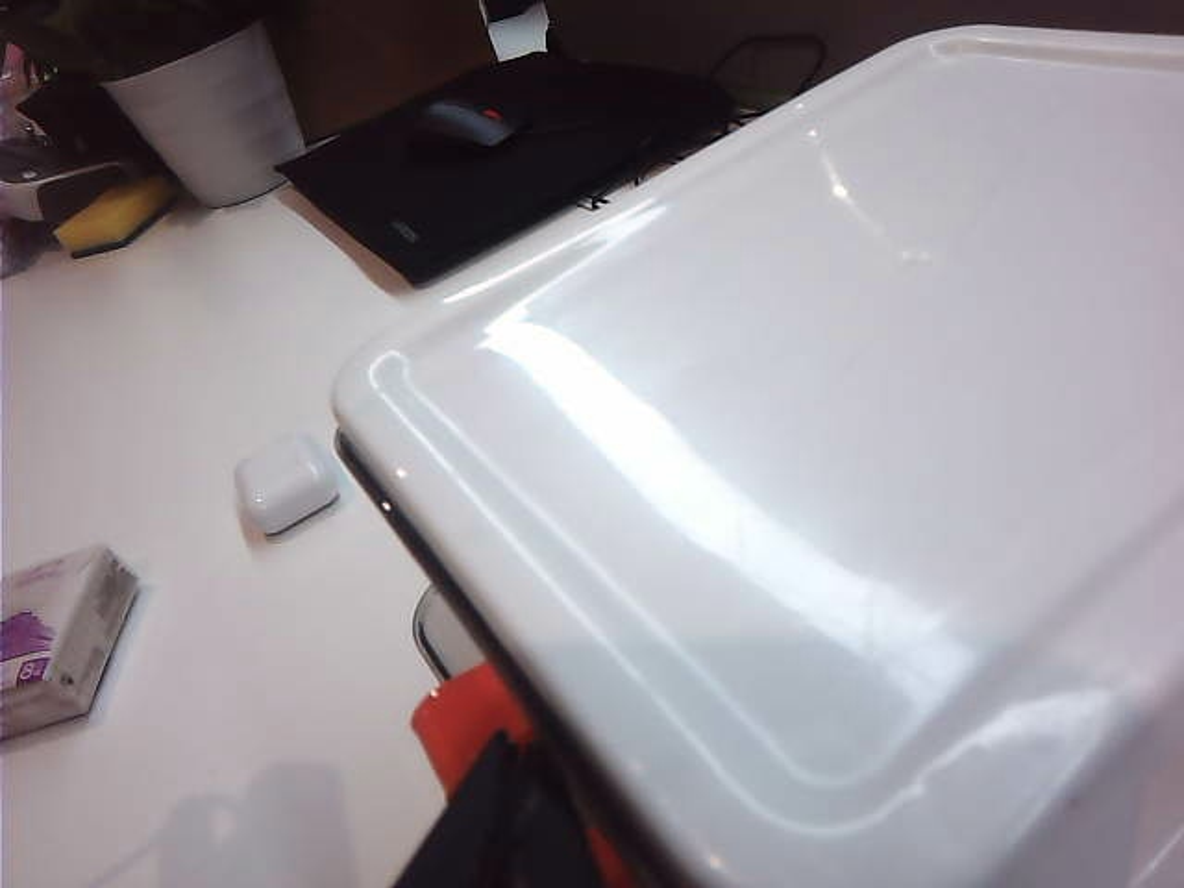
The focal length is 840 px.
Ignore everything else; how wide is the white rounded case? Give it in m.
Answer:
Best guess: 0.043m.
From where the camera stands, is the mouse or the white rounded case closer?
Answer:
It's the white rounded case.
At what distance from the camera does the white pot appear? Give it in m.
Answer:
Around 0.773m.
